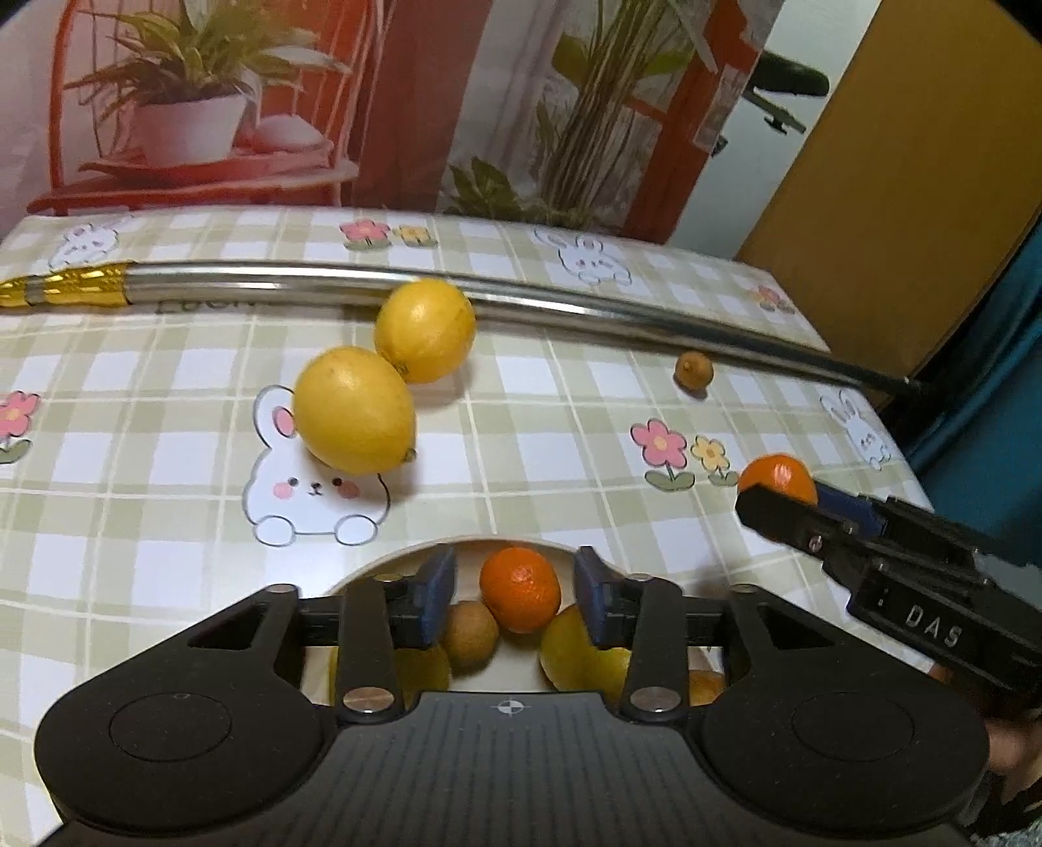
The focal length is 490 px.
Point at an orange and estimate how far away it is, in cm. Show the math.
Pixel: (519, 584)
Edge pixels: (499, 550), (542, 627)
Apparent span = sqrt((542 - 499)**2 + (627 - 550)**2) = 88 px
Physical span ~ 3.5 cm
Distance from the camera = focal length * physical span / apparent span = 490 * 3.5 / 88 = 19.5 cm
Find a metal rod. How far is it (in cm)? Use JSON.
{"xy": [529, 304], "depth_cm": 31.9}
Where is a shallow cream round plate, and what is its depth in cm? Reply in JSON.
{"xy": [515, 668], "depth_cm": 19.1}
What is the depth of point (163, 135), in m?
0.372
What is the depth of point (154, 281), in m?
0.240
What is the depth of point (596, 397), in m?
0.315
